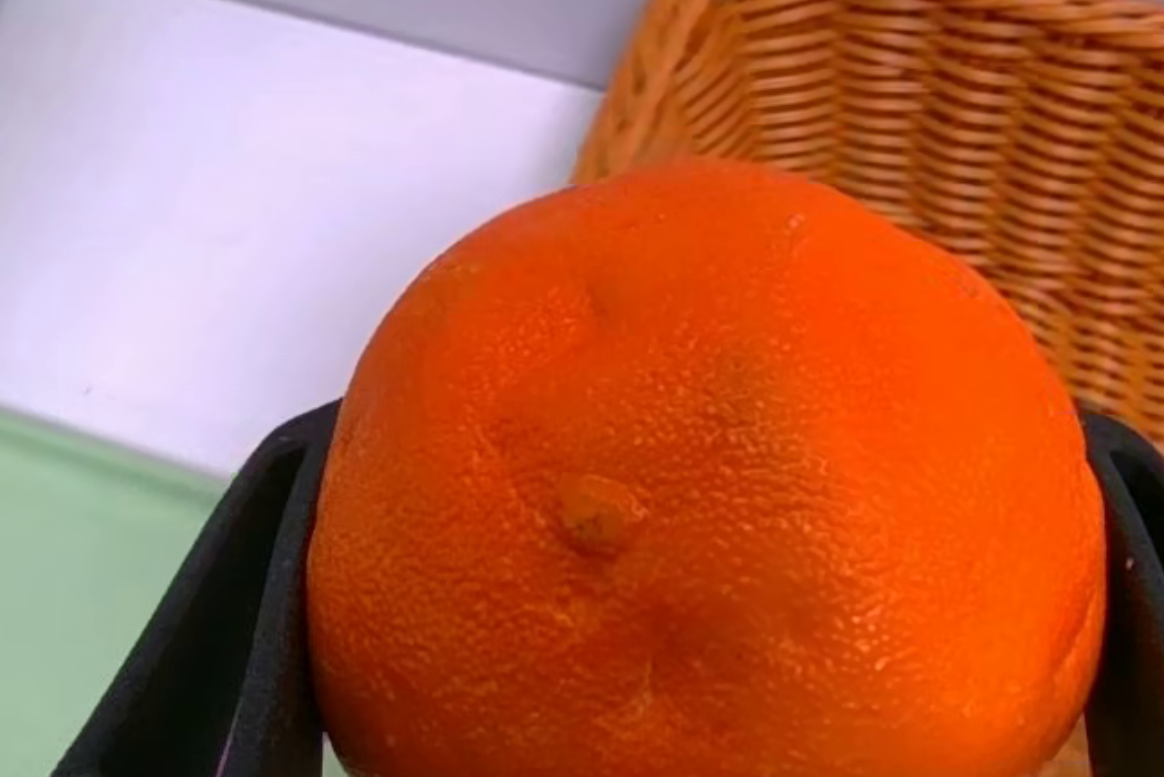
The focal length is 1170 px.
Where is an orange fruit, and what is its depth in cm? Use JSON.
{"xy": [709, 556], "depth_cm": 8.0}
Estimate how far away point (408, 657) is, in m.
0.087
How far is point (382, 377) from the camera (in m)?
0.096
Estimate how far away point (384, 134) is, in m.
0.384
